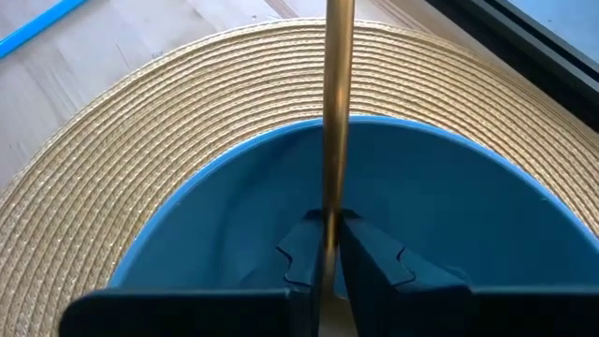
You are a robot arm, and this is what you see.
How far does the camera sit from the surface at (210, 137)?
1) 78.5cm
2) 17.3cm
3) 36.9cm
2
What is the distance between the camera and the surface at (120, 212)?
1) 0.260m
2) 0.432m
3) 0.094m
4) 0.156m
4
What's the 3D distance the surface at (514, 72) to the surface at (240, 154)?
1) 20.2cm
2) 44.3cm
1
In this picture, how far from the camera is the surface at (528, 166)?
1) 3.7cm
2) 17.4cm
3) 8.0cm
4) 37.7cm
2
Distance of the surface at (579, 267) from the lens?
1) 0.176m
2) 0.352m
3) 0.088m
3
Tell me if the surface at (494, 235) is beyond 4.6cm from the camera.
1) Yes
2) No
1
